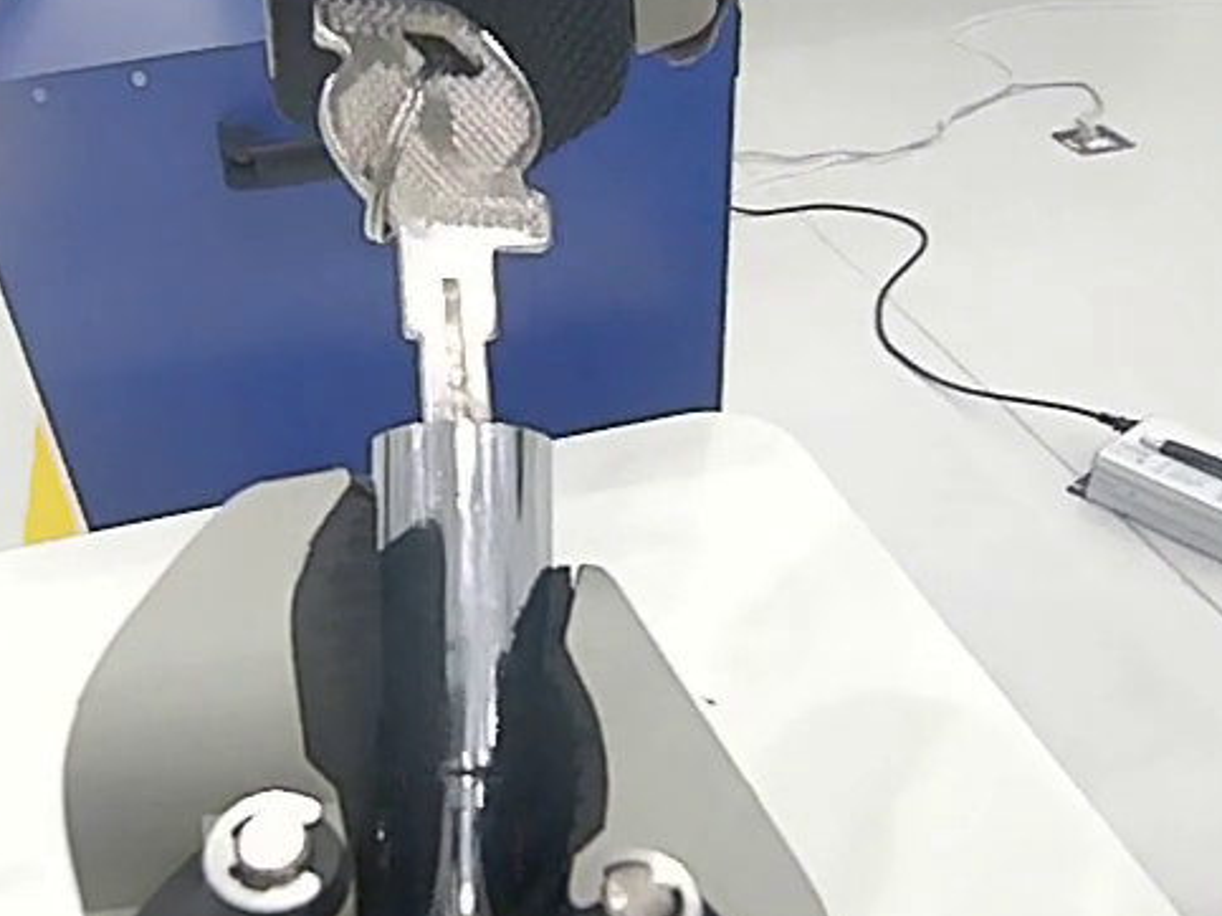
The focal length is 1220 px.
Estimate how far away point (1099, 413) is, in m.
1.624
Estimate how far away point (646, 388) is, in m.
0.738
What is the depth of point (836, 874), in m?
0.443
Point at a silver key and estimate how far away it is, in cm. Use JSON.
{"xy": [431, 120], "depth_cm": 13.2}
